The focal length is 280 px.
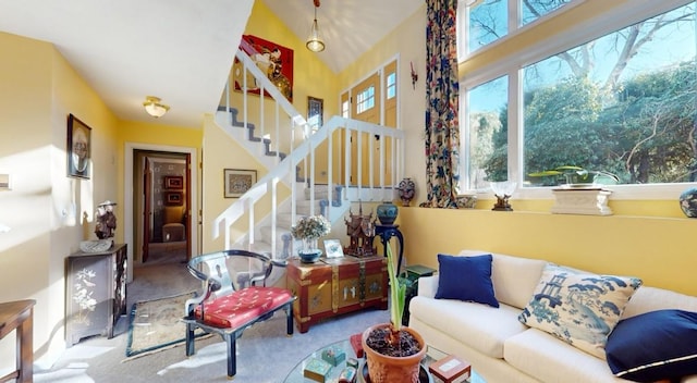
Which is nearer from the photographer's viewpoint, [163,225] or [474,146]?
[474,146]

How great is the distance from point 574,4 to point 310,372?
3.28 meters

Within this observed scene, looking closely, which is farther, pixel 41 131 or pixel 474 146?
pixel 474 146

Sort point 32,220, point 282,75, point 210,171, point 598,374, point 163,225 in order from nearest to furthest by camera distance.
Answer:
point 598,374, point 32,220, point 210,171, point 282,75, point 163,225

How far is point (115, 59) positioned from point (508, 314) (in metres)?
3.57

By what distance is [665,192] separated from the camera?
6.18 ft

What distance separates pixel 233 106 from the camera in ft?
14.7

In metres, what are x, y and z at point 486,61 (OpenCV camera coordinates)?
(1.47, -1.39, 3.03)

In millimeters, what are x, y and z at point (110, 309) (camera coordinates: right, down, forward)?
(-2069, 1027, 2459)

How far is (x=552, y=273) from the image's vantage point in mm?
1878

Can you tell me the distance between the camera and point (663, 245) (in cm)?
169

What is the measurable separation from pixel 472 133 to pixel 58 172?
389cm

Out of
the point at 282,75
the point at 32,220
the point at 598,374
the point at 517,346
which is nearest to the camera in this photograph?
the point at 598,374

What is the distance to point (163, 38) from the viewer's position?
2.02 metres

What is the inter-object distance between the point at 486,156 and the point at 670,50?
57.8 inches

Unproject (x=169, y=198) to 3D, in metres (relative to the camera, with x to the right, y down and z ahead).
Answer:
(-4.66, 0.18, 7.35)

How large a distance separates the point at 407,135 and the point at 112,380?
3786 mm

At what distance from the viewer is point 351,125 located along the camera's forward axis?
3.54m

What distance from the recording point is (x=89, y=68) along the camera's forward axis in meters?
2.46

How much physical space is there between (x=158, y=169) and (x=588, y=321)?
8.50 m

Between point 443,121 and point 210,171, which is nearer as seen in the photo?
point 443,121

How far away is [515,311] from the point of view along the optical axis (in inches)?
78.9

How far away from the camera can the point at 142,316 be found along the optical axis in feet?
9.42
